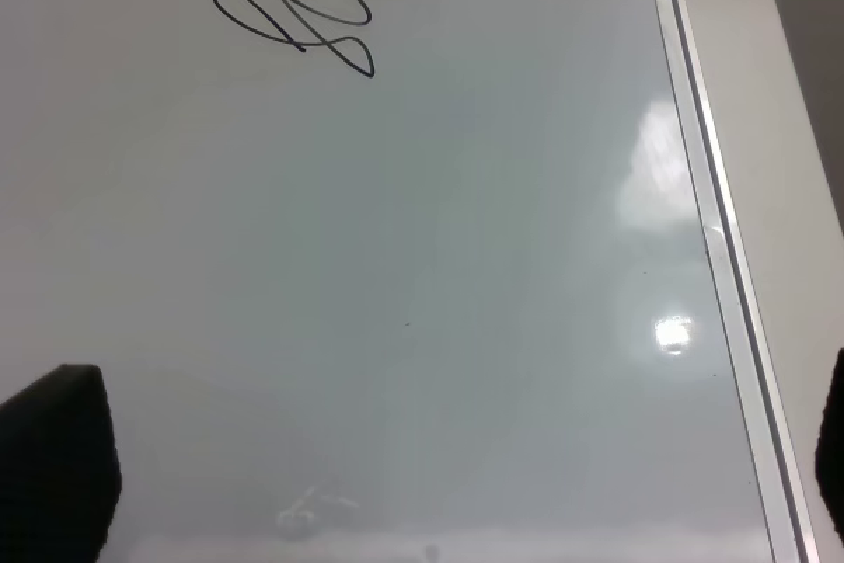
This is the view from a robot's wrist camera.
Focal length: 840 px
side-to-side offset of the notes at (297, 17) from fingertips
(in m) 0.09m to the left.
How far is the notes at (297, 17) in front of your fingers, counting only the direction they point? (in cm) 40cm.
